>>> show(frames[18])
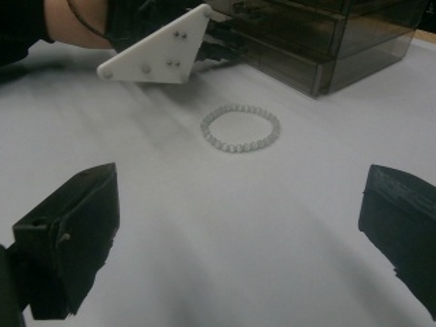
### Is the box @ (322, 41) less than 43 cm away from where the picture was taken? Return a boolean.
True

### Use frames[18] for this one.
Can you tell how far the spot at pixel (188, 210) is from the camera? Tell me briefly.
Roughly 18.6 cm.

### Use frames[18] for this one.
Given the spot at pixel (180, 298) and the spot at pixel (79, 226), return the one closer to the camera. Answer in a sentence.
The nearer one is the spot at pixel (79, 226).

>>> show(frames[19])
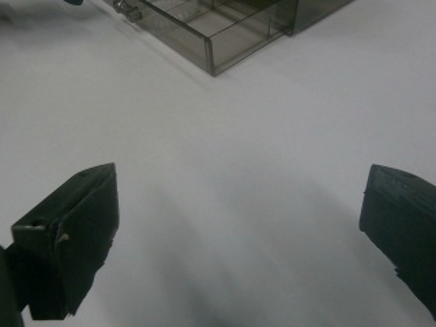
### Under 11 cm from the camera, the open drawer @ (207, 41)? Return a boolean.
False

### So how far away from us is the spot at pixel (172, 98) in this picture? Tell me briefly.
Roughly 21.0 cm.

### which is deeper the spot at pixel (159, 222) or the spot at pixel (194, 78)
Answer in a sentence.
The spot at pixel (194, 78) is further away.

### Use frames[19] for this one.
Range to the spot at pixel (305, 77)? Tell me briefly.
21.9 cm or so.

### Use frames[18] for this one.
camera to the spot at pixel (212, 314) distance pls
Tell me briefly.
14.1 cm, roughly.

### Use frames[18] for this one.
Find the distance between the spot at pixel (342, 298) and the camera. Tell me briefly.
Somewhere near 14.5 cm.

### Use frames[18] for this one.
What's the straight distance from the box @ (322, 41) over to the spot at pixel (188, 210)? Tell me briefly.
Looks like 19.3 cm.

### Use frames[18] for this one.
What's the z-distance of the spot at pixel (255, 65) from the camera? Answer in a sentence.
It's 32.9 cm away.

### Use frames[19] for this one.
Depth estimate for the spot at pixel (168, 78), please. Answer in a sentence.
It's roughly 22.4 cm from the lens.

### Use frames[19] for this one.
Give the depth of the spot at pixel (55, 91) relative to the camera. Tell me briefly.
Roughly 22.1 cm.

